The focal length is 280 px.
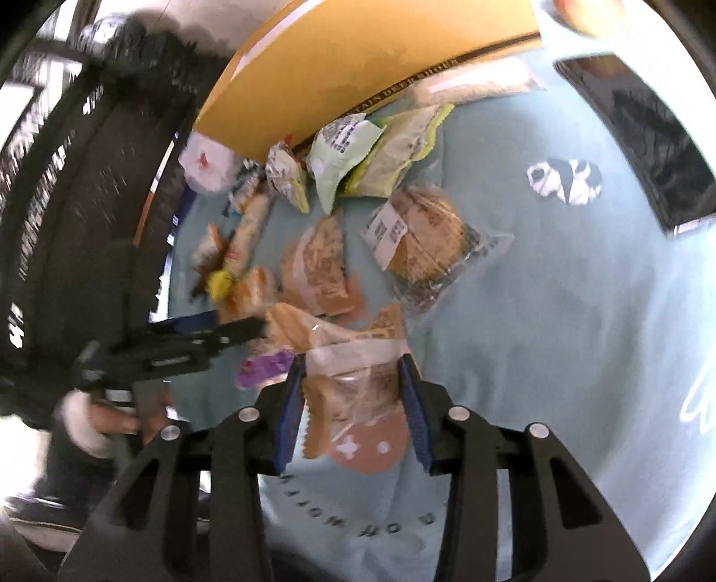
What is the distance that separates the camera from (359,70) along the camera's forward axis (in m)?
0.17

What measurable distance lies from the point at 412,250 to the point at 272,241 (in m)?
0.17

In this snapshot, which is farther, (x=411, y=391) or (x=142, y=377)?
(x=142, y=377)

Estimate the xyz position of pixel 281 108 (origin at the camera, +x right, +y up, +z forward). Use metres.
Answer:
(-0.066, 0.169, 0.202)

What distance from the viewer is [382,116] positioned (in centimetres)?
20.9

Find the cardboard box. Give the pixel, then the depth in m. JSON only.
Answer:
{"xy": [339, 67], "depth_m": 0.167}

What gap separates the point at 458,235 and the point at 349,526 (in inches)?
8.45

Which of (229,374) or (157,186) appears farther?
(157,186)

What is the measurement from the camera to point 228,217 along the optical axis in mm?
355

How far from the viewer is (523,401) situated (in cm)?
11.4

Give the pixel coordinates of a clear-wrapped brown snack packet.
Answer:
(353, 381)

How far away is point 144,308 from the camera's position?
1.200ft

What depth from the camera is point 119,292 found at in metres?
0.14

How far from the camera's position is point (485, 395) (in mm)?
127

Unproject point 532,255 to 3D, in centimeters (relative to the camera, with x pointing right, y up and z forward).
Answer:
(9.5, 2.1, 12.4)

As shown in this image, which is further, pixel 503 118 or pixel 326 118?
pixel 326 118

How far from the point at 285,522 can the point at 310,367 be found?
0.630ft

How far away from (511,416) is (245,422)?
12.4 cm

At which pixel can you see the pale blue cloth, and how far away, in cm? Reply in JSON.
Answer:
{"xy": [537, 336], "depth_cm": 11.6}

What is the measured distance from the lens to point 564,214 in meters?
0.11
